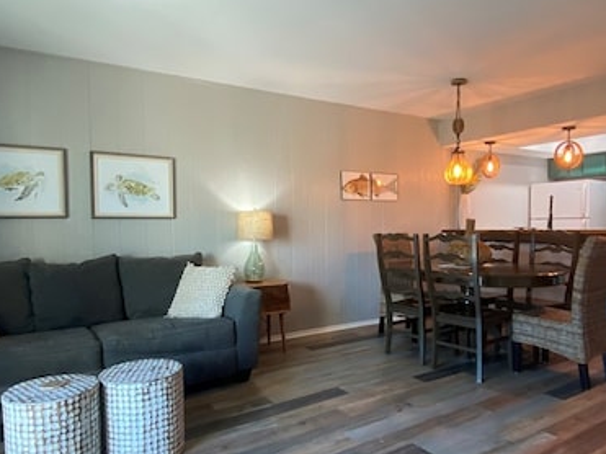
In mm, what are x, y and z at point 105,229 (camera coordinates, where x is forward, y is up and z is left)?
(3876, -26, 1653)

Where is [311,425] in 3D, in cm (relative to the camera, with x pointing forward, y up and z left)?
(261, -115, -5)

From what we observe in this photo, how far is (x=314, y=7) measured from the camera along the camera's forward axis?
2.88m

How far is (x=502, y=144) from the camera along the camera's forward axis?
636 centimetres

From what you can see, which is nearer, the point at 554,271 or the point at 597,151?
the point at 554,271

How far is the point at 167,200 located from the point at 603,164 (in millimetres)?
7391

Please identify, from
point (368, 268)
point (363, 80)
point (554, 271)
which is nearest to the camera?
point (554, 271)

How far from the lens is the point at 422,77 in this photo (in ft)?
14.0

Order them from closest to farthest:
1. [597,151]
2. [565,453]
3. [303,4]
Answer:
[565,453] < [303,4] < [597,151]

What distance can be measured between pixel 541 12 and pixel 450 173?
1.67 m

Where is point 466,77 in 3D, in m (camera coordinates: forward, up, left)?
(4.27, 1.36, -1.50)

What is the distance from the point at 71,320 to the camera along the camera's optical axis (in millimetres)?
3276

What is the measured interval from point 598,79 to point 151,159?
13.6ft

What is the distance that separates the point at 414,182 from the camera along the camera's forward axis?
5.76 meters

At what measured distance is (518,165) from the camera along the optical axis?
8047mm

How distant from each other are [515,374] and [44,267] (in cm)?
357

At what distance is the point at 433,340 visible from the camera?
3612mm

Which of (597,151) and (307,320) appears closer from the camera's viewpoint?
(307,320)

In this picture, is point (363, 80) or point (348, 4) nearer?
point (348, 4)

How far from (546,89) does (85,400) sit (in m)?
4.81

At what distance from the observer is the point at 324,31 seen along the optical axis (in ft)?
10.7

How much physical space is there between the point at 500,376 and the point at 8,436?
3.10m

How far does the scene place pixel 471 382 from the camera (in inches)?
128
